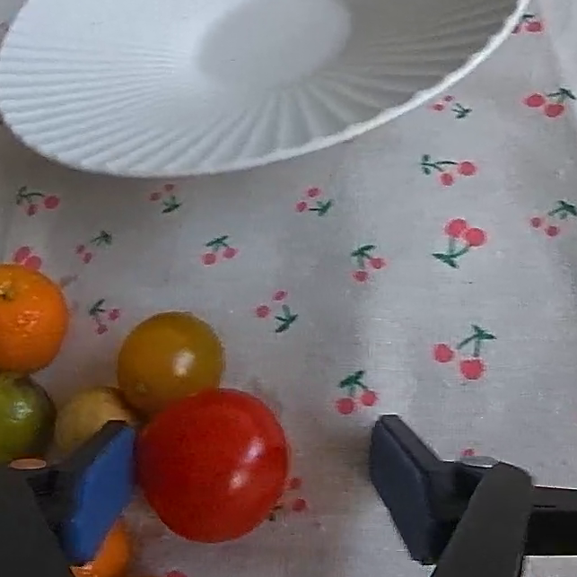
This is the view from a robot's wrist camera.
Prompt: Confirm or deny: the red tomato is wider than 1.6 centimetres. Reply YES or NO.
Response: YES

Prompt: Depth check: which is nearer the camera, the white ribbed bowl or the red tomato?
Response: the red tomato

